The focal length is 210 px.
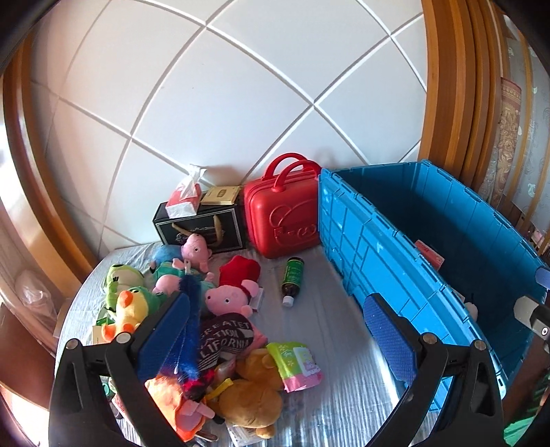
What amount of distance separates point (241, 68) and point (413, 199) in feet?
2.245

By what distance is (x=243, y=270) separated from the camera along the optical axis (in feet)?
1.766

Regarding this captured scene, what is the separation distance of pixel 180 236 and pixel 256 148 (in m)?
0.371

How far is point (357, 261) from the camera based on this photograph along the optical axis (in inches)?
15.51

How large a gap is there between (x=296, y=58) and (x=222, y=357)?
29.65 inches

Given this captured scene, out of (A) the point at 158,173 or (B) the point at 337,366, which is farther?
(A) the point at 158,173

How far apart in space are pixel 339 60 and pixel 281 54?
18.1 cm

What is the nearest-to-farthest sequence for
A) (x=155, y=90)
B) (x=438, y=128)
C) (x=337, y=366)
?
(x=337, y=366)
(x=155, y=90)
(x=438, y=128)

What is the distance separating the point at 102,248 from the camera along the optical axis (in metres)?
0.760

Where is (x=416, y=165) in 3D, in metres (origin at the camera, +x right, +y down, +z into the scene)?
(0.455, -0.216, 0.543)

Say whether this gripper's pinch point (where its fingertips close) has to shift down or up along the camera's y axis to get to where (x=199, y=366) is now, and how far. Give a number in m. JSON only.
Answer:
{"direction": "down", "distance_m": 0.170}

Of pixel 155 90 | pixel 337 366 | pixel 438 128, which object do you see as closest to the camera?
pixel 337 366

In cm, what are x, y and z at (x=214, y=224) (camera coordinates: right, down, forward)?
(-18.4, -2.5, 62.5)

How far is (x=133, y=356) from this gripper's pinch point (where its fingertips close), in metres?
0.092

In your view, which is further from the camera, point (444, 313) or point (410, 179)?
point (410, 179)

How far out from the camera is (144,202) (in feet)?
2.208

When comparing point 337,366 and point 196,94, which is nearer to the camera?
point 337,366

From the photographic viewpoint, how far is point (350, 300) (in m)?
0.528

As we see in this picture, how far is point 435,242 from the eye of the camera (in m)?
0.544

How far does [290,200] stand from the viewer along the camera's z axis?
21.46 inches

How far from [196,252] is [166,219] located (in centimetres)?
13.9

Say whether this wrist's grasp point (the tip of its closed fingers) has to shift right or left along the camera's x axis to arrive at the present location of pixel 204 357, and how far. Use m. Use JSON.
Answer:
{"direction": "left", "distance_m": 0.112}

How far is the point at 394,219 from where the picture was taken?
2.102 feet

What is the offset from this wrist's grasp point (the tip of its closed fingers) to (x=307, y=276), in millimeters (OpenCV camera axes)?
(95, 95, 473)

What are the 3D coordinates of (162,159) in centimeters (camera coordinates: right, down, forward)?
(-36.9, -23.9, 59.4)

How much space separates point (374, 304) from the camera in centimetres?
9.8

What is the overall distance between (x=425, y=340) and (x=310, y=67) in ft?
2.230
